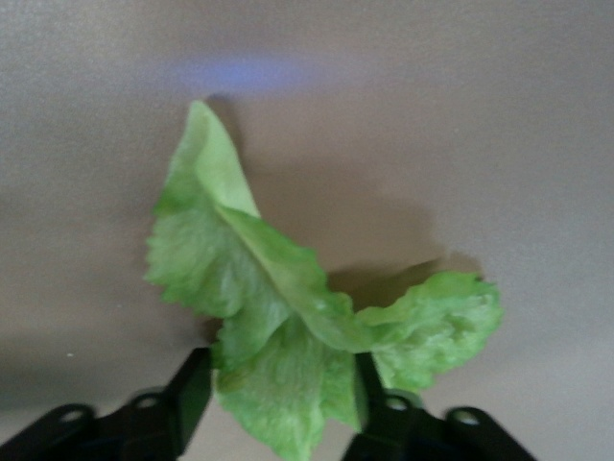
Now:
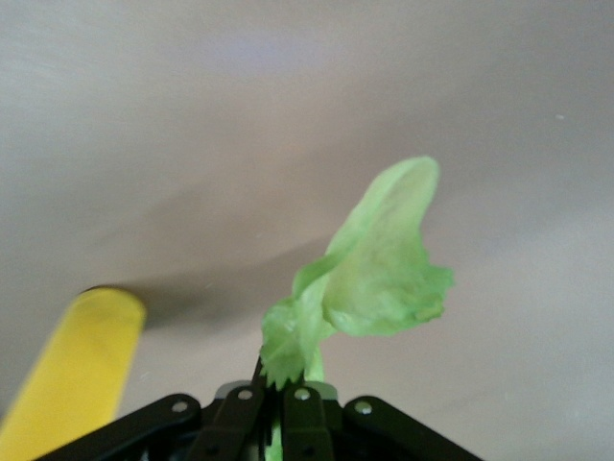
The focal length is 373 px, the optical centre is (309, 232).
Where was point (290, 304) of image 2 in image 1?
moved
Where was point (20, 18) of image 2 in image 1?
out of view
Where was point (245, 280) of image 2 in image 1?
[137, 351]
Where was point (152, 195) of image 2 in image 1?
out of view
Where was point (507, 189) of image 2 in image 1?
[581, 238]
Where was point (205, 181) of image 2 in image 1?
[40, 185]
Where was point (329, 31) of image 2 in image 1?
out of view
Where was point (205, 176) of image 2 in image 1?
[38, 174]
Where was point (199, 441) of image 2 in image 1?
on the gripper
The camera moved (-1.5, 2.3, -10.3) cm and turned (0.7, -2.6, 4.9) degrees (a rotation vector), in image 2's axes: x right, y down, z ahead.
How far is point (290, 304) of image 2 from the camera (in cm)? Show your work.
In image 1: it moved, so can't triangulate
Depth by eye ~ 14.7 cm
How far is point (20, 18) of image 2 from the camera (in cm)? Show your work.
In image 1: out of view, so can't triangulate
Depth by eye ~ 16.2 cm
